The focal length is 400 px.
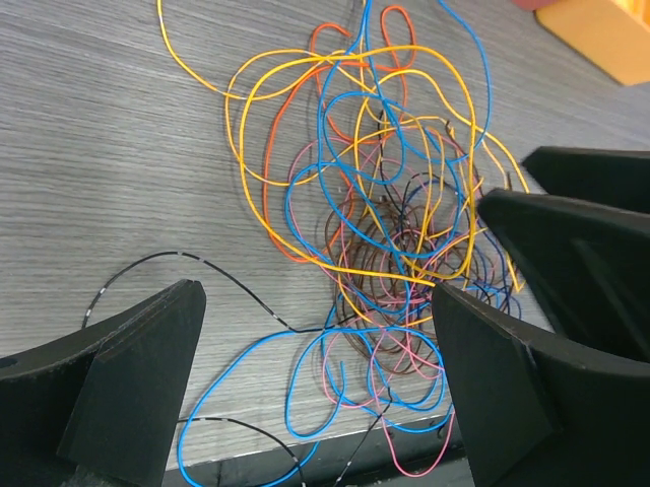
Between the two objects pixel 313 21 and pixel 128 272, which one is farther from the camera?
pixel 313 21

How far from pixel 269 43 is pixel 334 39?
0.048 metres

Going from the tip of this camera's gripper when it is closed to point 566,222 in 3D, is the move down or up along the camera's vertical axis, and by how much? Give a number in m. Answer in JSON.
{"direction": "up", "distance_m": 0.026}

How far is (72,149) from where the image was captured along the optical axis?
196mm

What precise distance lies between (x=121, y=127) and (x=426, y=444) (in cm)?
32.3

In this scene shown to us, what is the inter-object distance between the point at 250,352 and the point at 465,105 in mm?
255

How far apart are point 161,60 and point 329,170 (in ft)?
0.383

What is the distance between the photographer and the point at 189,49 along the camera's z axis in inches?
8.64

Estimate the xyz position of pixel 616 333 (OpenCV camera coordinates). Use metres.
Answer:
(0.103, 0.031, 0.140)

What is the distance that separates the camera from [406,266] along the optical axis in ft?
0.973

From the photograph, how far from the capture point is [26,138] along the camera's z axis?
18.6cm

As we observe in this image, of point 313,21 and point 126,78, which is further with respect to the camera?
point 313,21

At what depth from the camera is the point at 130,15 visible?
0.205m

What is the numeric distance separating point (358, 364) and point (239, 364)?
0.088m

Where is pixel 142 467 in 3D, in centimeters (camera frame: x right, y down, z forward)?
(-4.7, 5.6, 10.0)

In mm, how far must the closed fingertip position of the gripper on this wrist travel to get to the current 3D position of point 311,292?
116

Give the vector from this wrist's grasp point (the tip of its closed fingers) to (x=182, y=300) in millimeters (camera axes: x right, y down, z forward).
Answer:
(-43, 0, -22)

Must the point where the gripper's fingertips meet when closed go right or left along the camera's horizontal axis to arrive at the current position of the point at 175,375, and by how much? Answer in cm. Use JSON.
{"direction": "left", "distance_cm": 4.3}

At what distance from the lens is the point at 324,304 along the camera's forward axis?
0.270 meters

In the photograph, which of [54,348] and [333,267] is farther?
[333,267]

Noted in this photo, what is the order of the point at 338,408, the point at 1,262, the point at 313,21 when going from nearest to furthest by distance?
the point at 1,262 < the point at 313,21 < the point at 338,408

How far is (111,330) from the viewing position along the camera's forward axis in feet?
0.311

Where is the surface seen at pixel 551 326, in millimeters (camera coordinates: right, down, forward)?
(89, 32, 156)

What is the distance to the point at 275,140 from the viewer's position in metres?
0.247

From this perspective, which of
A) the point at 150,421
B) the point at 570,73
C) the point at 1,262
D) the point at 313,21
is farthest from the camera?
the point at 570,73

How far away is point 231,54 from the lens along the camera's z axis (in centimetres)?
23.1

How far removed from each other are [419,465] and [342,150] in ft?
0.852
